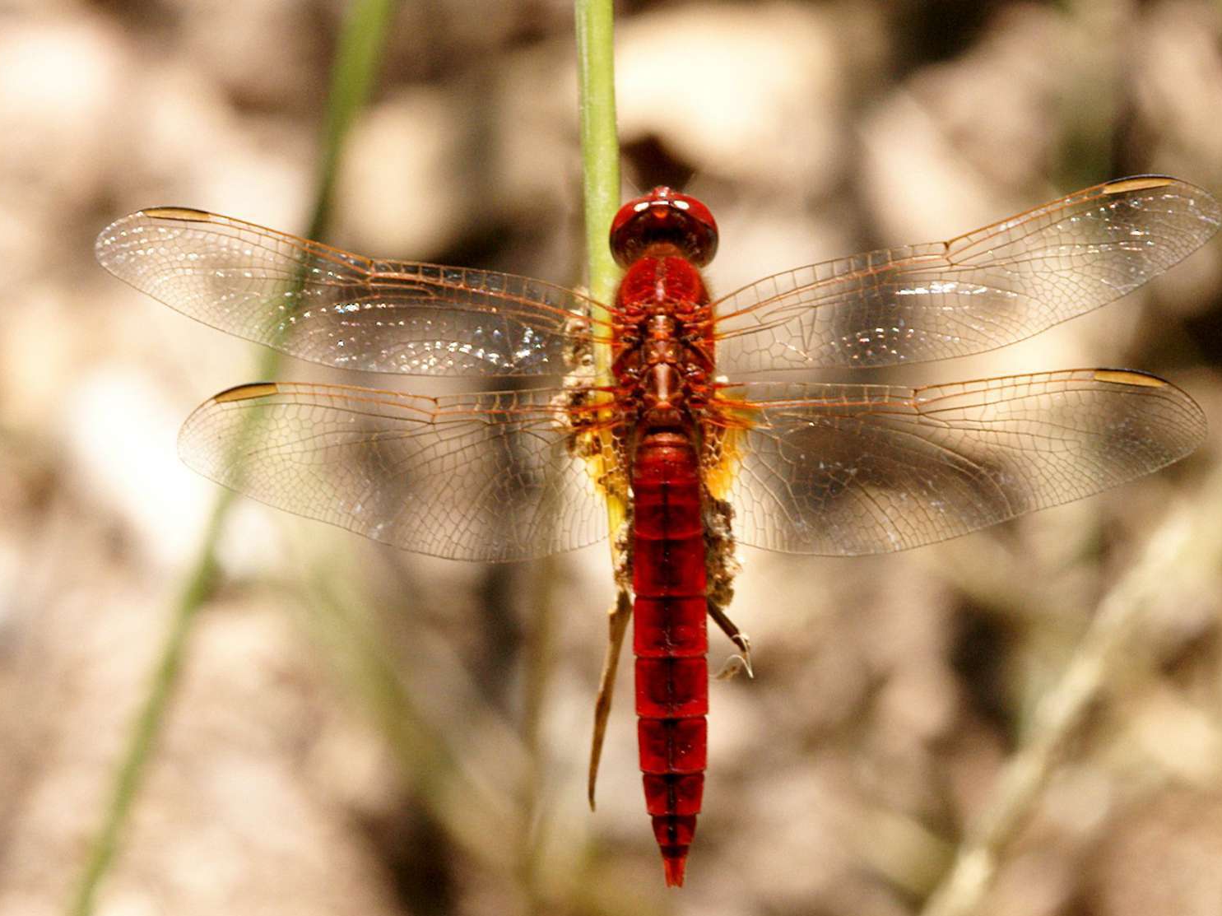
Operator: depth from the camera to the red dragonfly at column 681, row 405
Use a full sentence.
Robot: The camera is 2.8 inches from the red dragonfly at column 681, row 405.
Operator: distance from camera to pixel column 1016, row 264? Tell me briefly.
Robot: Looks like 2.9 inches.
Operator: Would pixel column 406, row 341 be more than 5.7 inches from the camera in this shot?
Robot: No.
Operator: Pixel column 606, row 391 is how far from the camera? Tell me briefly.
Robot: Its depth is about 2.8 inches.
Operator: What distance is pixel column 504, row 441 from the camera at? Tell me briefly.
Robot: About 2.9 inches.
